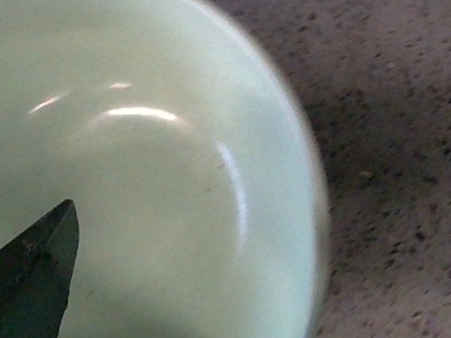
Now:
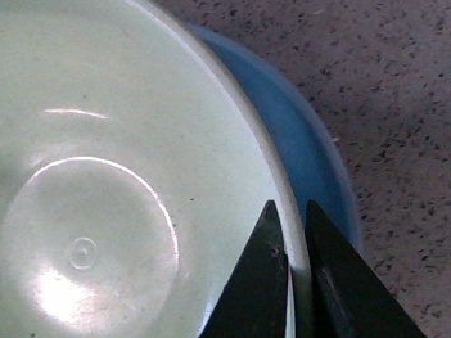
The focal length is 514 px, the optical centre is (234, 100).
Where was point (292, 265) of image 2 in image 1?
moved
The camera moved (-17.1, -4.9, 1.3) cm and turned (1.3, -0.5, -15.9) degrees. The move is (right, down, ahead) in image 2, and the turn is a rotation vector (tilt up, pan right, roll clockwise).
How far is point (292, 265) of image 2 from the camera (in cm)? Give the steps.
In image 1: it moved, so can't triangulate
Estimated depth ~ 7.9 cm
